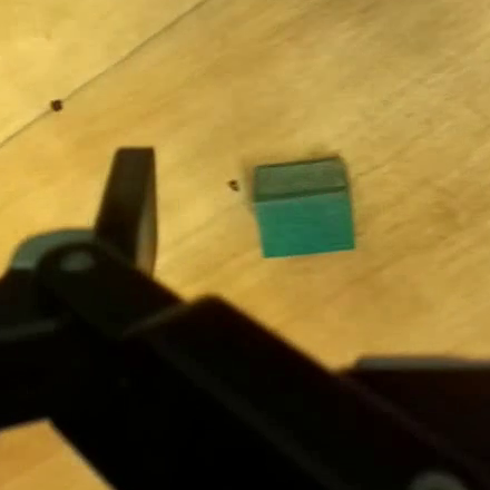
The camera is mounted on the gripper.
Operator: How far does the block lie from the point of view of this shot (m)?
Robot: 0.363 m
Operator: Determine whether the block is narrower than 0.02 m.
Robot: Nope
